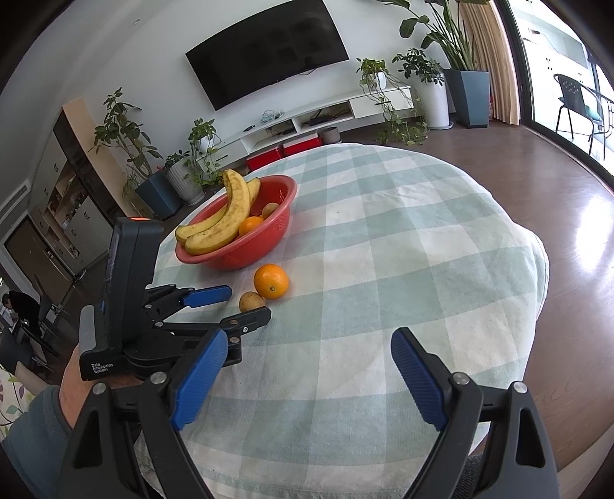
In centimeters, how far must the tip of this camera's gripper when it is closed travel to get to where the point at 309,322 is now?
8.3

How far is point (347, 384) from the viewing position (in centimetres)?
15.8

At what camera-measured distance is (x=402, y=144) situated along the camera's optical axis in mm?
1500

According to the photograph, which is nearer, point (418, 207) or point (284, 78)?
point (418, 207)

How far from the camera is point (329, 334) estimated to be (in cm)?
19.5

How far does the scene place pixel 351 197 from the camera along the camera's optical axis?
0.33 m

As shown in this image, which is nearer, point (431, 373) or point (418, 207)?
point (431, 373)

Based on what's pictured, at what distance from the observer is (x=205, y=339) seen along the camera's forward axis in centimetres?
9.7

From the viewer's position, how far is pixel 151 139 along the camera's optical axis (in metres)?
1.90

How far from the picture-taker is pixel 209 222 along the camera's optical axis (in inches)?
11.61

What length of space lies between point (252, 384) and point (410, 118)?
2.17 m

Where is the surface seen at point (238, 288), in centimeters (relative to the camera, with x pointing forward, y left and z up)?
(28.1, 8.5, -2.8)

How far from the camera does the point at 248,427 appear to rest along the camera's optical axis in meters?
0.15

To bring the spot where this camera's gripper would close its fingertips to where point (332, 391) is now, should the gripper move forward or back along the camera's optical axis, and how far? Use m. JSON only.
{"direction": "forward", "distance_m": 0.028}

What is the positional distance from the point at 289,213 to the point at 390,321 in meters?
0.20

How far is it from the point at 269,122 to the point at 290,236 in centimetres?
190.6

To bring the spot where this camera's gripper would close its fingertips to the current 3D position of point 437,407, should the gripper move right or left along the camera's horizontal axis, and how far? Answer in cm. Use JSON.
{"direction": "right", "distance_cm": 4.3}

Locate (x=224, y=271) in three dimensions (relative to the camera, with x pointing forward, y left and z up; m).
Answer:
(0.311, 0.115, -0.006)

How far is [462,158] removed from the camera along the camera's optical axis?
1164mm

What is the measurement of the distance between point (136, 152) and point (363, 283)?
9.643 feet

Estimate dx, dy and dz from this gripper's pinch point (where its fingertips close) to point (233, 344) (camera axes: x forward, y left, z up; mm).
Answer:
(28, 55, -20)

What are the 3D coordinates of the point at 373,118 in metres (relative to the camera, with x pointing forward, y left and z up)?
(1.879, -0.627, 1.419)

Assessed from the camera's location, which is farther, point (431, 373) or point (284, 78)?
point (284, 78)

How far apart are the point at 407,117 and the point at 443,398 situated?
216.1 cm

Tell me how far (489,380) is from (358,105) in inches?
77.31

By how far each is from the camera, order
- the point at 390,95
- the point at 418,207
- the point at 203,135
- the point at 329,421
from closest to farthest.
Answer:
the point at 329,421 → the point at 418,207 → the point at 390,95 → the point at 203,135

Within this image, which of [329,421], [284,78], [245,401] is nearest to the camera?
[329,421]
